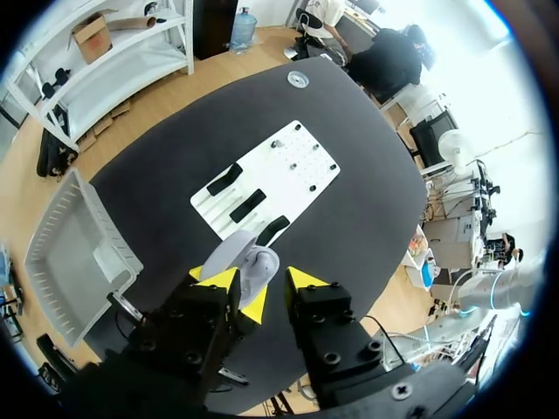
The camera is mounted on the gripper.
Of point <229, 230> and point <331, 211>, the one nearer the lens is point <229, 230>.
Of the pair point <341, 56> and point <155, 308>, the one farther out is point <341, 56>.
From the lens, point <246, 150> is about 36 cm away.
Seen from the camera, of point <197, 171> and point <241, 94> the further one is point <241, 94>.
